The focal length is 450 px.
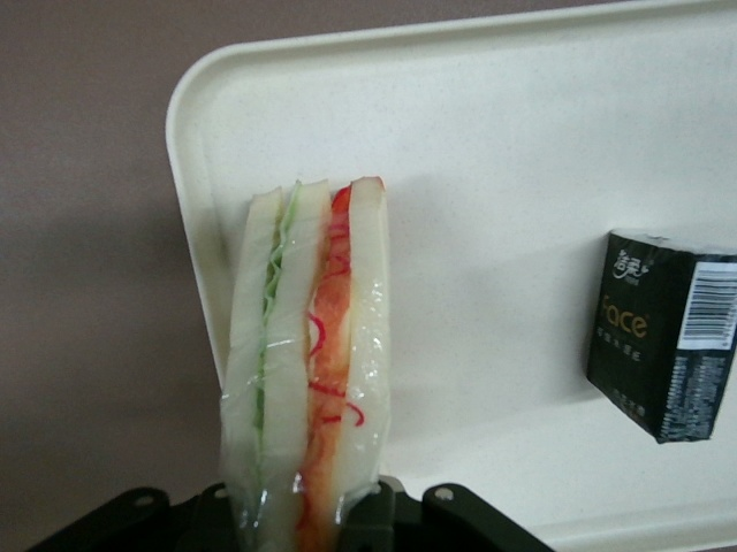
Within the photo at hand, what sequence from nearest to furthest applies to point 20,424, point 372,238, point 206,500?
point 206,500, point 372,238, point 20,424

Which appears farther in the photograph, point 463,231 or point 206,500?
point 463,231

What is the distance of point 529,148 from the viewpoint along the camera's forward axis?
0.19m

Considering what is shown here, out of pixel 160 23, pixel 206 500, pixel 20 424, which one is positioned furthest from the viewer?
pixel 20 424

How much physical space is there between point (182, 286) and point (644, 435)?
9.33 inches

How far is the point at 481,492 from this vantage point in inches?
9.00

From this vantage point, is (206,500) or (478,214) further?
(478,214)

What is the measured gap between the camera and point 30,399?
0.21m

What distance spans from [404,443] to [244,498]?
0.13 meters

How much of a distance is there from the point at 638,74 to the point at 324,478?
19.7cm

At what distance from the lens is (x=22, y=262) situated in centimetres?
19.2

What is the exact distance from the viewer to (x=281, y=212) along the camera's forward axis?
0.509ft

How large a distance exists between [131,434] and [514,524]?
0.19 m

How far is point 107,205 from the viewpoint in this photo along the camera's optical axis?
18.8cm

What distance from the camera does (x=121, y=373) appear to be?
206 mm

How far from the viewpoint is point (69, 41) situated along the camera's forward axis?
0.568 feet

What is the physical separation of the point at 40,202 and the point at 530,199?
20.8 centimetres

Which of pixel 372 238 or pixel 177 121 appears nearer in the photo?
pixel 372 238

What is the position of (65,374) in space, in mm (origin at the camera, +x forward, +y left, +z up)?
(205, 142, -43)

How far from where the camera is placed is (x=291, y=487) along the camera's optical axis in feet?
0.34

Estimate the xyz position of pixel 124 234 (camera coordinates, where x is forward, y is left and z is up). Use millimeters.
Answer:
(191, 106, 21)

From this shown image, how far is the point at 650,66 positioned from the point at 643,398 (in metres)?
0.14

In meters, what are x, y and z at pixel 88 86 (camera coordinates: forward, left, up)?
(0.177, 0.113, 0.078)
